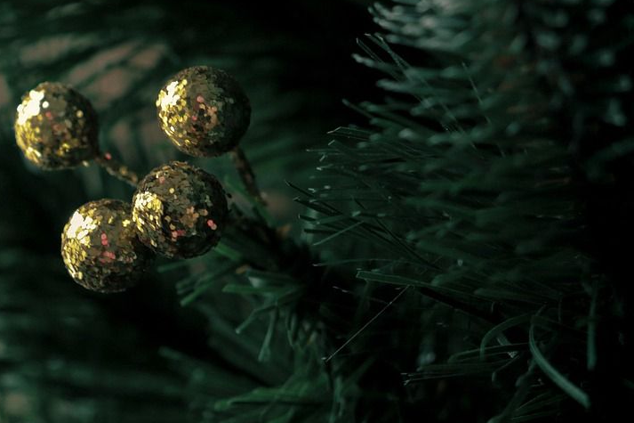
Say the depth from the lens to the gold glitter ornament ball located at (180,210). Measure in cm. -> 20.3 centimeters
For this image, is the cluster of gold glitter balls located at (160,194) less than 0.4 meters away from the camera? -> Yes
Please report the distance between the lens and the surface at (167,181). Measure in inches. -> 8.1 inches
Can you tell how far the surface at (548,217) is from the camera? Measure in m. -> 0.186 meters
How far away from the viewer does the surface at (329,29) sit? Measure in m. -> 0.283 meters
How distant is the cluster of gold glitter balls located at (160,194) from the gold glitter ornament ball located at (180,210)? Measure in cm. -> 0.4 centimeters
